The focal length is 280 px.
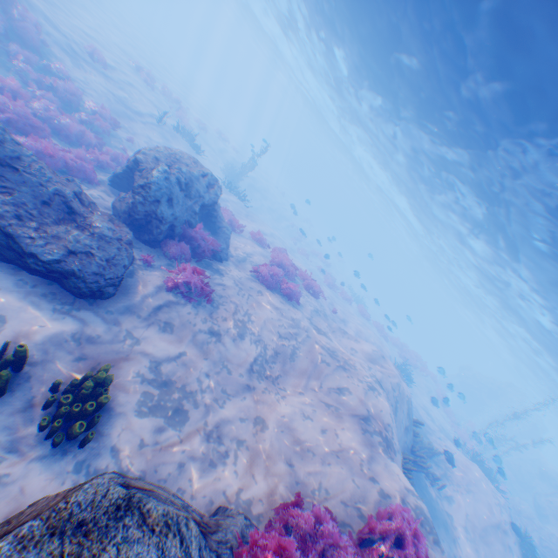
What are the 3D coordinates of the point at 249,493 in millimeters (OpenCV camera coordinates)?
(-531, 3890, 5070)

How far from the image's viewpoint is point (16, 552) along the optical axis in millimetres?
1835

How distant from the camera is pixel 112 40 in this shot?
22.5 metres

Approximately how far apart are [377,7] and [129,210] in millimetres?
15122

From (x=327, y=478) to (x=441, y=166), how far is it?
20.6 metres

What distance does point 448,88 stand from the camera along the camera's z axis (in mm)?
12828

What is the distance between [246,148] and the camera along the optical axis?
47.6m

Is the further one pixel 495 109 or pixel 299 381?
pixel 495 109

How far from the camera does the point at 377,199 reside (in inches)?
2191

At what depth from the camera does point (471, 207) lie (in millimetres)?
19453

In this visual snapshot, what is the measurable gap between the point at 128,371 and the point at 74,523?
384 centimetres

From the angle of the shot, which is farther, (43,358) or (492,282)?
(492,282)

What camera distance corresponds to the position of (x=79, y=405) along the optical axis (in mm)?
4375

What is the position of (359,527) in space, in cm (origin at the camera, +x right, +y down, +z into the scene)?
(136, 419, 470)

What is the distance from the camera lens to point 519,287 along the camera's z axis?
21.8 m

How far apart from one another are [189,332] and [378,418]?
243 inches

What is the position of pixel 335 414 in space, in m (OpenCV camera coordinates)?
(1.53, 3.70, 7.61)

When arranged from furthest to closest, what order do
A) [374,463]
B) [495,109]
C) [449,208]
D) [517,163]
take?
[449,208], [517,163], [495,109], [374,463]

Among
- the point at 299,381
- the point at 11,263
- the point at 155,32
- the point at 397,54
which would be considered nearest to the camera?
the point at 11,263

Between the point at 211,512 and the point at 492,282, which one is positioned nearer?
the point at 211,512

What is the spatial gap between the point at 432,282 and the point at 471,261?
150 ft

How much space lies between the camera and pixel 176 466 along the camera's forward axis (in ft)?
16.1

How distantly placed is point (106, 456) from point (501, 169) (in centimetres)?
1818
